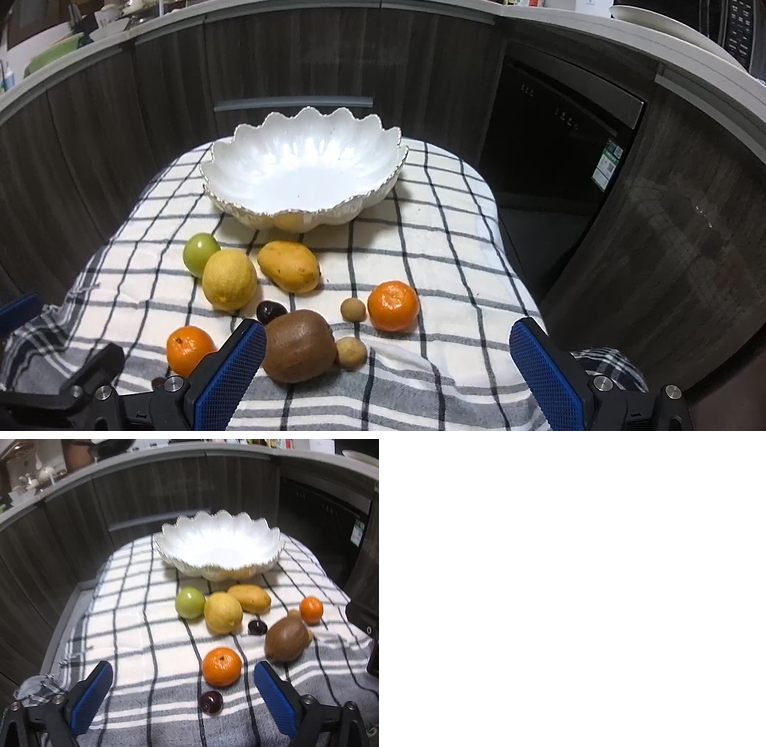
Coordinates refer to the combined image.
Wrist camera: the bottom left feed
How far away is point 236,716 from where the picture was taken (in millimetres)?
162

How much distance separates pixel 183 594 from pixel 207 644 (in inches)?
3.24

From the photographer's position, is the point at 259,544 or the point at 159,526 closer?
the point at 259,544

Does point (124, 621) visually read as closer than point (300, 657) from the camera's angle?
No

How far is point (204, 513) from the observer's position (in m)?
0.475

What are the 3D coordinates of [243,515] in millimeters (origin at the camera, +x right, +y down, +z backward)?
(150, -219, -450)

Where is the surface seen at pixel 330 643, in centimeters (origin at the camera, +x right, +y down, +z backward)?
(22.9, 7.2, -21.2)

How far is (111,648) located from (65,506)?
973mm

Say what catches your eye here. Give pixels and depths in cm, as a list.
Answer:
- mango (249, 598): 26.8 cm
- lemon (223, 612): 22.9 cm
- kiwi (286, 643): 18.6 cm
- green apple (190, 602): 26.1 cm
- white scalloped bowl (272, 543): 37.0 cm

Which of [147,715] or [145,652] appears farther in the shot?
[145,652]

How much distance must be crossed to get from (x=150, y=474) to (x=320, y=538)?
838 millimetres

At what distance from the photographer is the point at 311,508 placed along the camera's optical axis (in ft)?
1.892

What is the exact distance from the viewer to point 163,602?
1.047 ft

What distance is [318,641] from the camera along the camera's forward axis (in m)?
0.215

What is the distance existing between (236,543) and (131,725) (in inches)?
17.91

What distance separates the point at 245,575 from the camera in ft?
0.975

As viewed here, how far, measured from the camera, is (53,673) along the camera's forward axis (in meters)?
0.685

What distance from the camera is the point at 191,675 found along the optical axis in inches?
8.28
